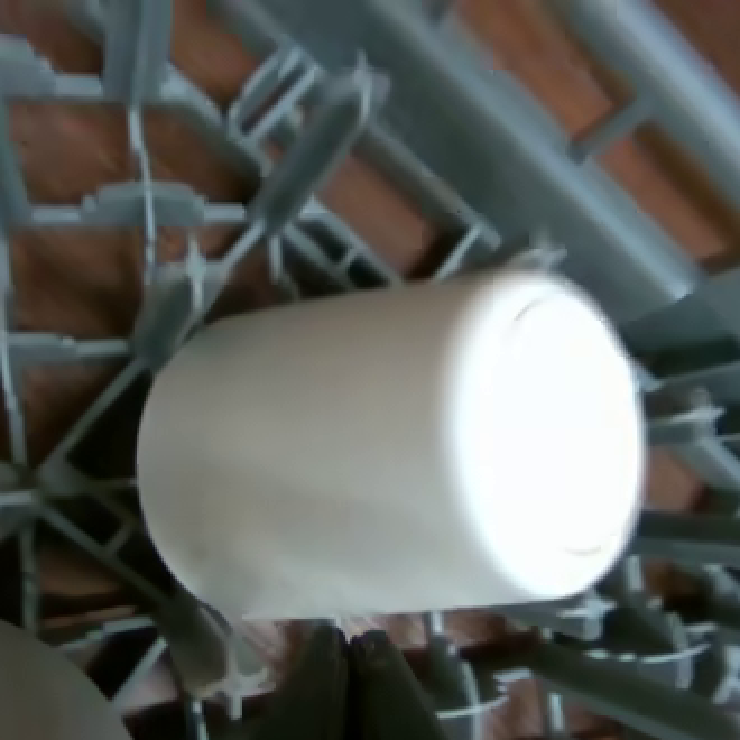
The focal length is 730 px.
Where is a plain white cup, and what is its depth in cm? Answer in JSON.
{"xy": [384, 447], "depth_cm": 12.2}
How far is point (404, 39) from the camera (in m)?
0.20
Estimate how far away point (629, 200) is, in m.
0.20
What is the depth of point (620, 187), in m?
0.20
